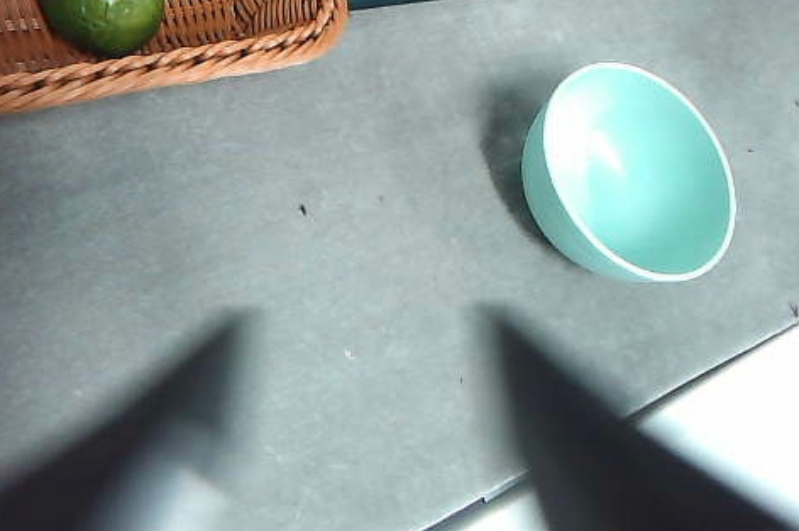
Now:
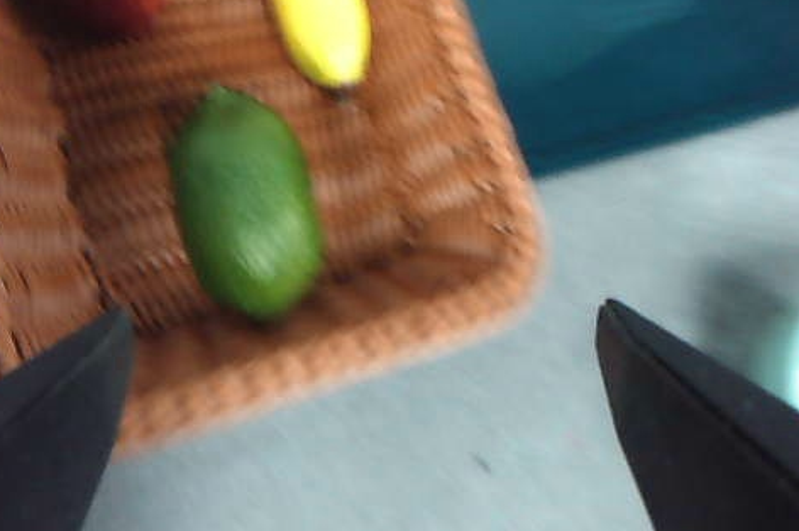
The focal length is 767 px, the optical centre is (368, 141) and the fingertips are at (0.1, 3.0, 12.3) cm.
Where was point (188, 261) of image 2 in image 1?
[41, 24]
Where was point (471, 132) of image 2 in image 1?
out of view
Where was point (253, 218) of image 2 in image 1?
out of view
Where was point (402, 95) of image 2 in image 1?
out of view
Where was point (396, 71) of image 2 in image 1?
out of view
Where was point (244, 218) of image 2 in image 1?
out of view
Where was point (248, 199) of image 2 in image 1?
out of view
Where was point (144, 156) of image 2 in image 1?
out of view
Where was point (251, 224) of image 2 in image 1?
out of view
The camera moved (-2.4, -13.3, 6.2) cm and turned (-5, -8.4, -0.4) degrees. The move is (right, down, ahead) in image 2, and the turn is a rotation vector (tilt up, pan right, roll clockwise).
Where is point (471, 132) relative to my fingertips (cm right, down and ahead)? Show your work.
Match in image 1: out of view, so can't triangulate
Depth by eye ≈ 29.7 cm
Right of the camera = (x − centre x) × depth ÷ focal length = (471 − 368) × 29.7 ÷ 767 = 4.0 cm
Down from the camera = (y − centre y) × depth ÷ focal length = (132 − 141) × 29.7 ÷ 767 = -0.3 cm
From the fingertips = (right, down, depth) − fingertips = (4.0, -0.3, 29.7) − (0.1, 3.0, 12.3) = (3.9, -3.3, 17.4) cm
Between the fingers? no
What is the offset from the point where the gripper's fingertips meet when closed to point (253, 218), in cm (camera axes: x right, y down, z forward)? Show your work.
Match in image 1: out of view, so can't triangulate
Depth by eye ≈ 26.3 cm
Right of the camera = (x − centre x) × depth ÷ focal length = (253 − 368) × 26.3 ÷ 767 = -3.9 cm
Down from the camera = (y − centre y) × depth ÷ focal length = (218 − 141) × 26.3 ÷ 767 = 2.6 cm
From the fingertips = (right, down, depth) − fingertips = (-3.9, 2.6, 26.3) − (0.1, 3.0, 12.3) = (-4.0, -0.4, 14.0) cm
Between the fingers? no
